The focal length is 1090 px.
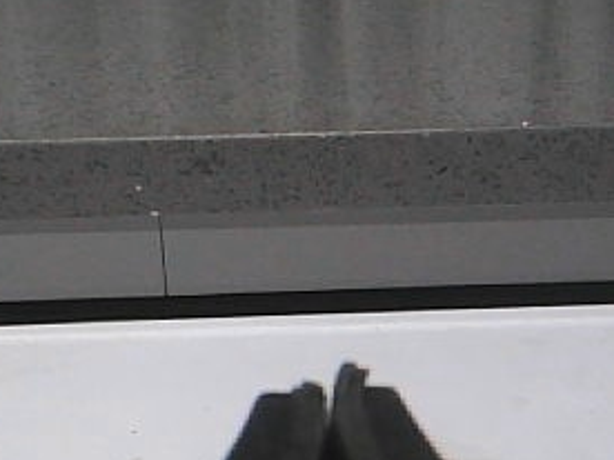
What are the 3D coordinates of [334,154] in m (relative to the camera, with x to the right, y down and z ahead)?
(0.013, -0.035, 0.500)

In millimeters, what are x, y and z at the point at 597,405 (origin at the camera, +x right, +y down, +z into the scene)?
(122, 74, 462)

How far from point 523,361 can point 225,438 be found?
14.3 centimetres

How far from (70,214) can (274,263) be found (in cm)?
10.0

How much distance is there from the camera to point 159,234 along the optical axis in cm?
52.1

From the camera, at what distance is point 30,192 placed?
50.3 centimetres

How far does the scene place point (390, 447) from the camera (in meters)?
0.096

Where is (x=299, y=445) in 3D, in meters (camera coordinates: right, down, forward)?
(-0.001, 0.019, 0.097)

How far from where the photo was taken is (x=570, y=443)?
43.9cm

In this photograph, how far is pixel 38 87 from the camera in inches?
22.46

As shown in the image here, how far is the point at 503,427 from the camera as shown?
17.68 inches

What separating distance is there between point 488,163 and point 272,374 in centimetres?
13.8

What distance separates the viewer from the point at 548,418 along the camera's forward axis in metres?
0.455

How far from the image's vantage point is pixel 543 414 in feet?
1.498

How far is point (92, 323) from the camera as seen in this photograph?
1.758 ft
